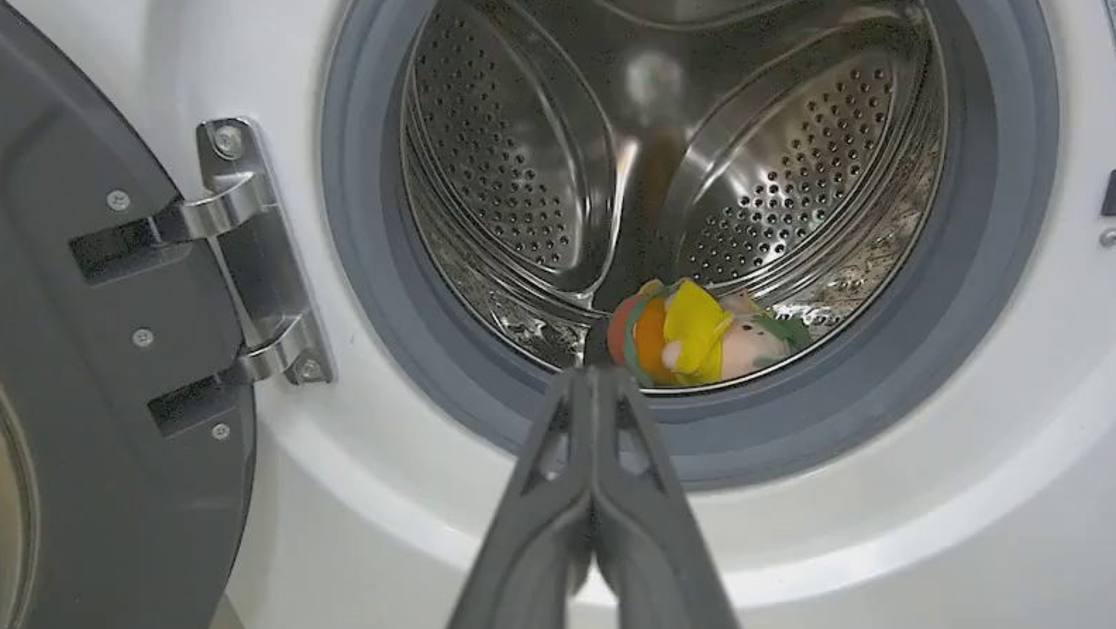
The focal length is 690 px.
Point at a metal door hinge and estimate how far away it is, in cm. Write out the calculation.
Position in the image: (234, 219)
Edge pixels: (197, 152), (270, 377)
Size in pixels = √((270 - 197)² + (377 - 152)²) = 237 px
Actual size ≈ 11.1 cm
Depth = focal length × actual size / size in pixels = 690 × 11.1 / 237 = 32.3 cm
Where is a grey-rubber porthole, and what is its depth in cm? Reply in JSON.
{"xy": [760, 430], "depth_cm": 40.5}
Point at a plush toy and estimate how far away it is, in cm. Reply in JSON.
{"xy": [691, 339], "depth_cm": 56.1}
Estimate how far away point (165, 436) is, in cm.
30.5
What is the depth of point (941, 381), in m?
0.363
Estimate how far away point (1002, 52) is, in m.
0.280
